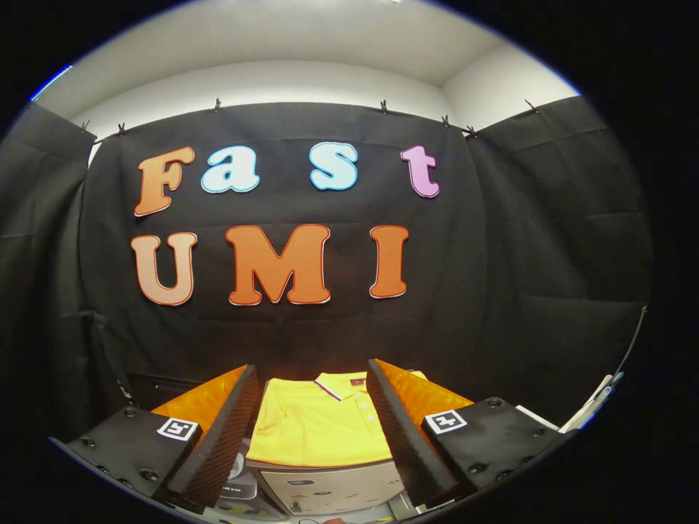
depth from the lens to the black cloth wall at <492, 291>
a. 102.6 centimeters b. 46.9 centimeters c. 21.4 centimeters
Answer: a
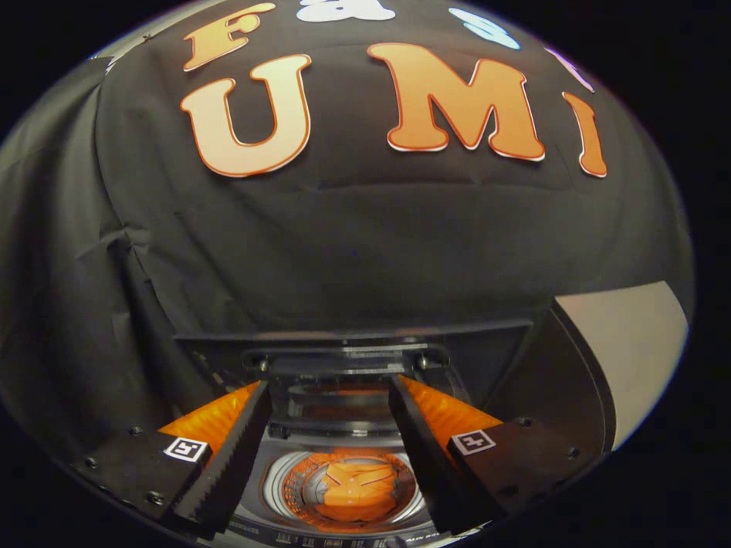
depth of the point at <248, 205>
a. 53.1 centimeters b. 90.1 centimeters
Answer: a
